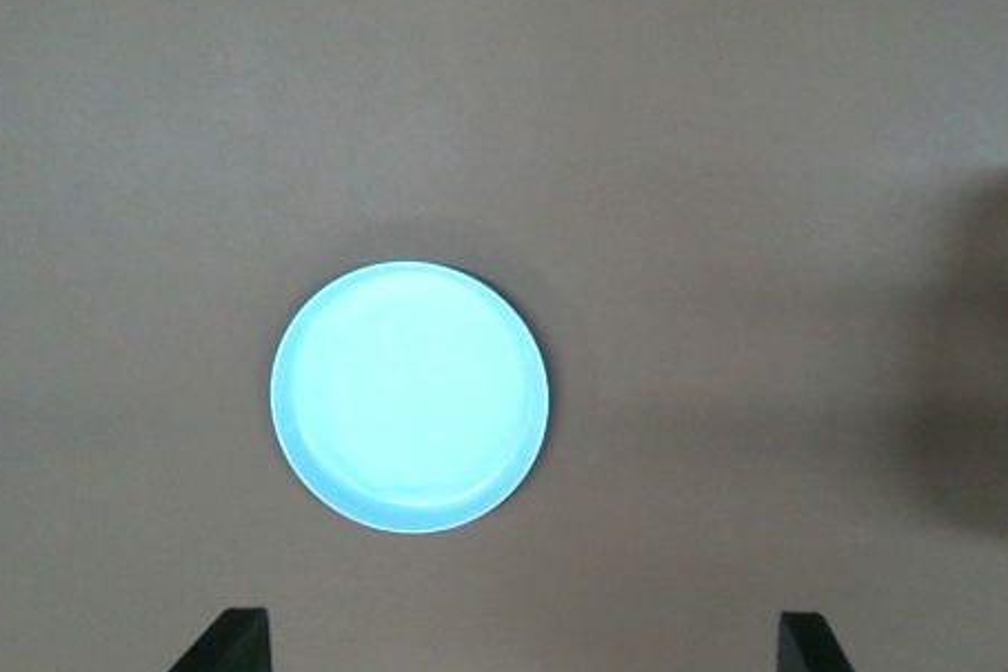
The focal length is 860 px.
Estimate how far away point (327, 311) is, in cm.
57.4
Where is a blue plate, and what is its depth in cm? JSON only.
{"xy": [409, 393], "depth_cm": 58.7}
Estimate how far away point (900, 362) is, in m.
0.589
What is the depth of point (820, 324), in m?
0.585
